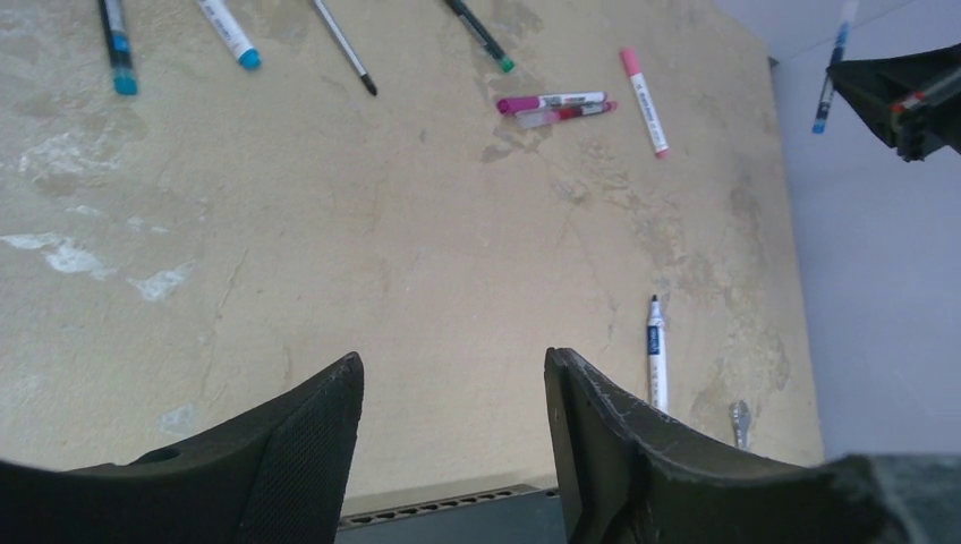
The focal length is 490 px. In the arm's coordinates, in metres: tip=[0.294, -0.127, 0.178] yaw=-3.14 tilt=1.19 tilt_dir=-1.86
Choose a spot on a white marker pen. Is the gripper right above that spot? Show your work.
White marker pen: pixel (241, 56)
Going straight down, the gripper lands at: (303, 376)
Offset right in the picture: about -0.058 m
Offset up in the picture: about 0.178 m
Picture right, in the arm's axes = (cos(yaw), sin(yaw)) = (cos(-3.14), sin(-3.14)) = (-1.000, -0.002)
Picture up, in the arm's axes = (-sin(yaw), cos(yaw)) = (0.002, -1.000)
Move = offset right * picture right + offset up * picture up = -0.058 * (-1.000, -0.002) + 0.178 * (0.002, -1.000) = (0.058, -0.178) m
New position = tip + move = (0.294, -0.127) + (0.058, -0.178) = (0.352, -0.305) m
Length of the move = sqrt(0.058^2 + (-0.178)^2) = 0.187 m
Lined up (within 0.02 m)? 0.187 >= 0.02, so no
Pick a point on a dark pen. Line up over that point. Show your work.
Dark pen: pixel (478, 28)
Going straight down, the gripper lands at: (303, 376)
Offset right in the picture: about 0.105 m
Offset up in the picture: about 0.280 m
Picture right, in the arm's axes = (cos(yaw), sin(yaw)) = (cos(-3.14), sin(-3.14)) = (-1.000, -0.002)
Picture up, in the arm's axes = (-sin(yaw), cos(yaw)) = (0.002, -1.000)
Move = offset right * picture right + offset up * picture up = 0.105 * (-1.000, -0.002) + 0.280 * (0.002, -1.000) = (-0.104, -0.280) m
New position = tip + move = (0.294, -0.127) + (-0.104, -0.280) = (0.190, -0.407) m
Length of the move = sqrt((-0.104)^2 + (-0.280)^2) = 0.299 m
Lined up to begin with (within 0.02 m)? 0.299 >= 0.02, so no
